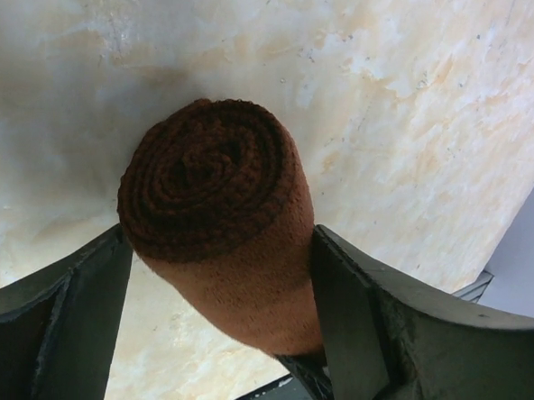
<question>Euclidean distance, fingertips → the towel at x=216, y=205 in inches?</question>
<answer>1.2 inches.</answer>
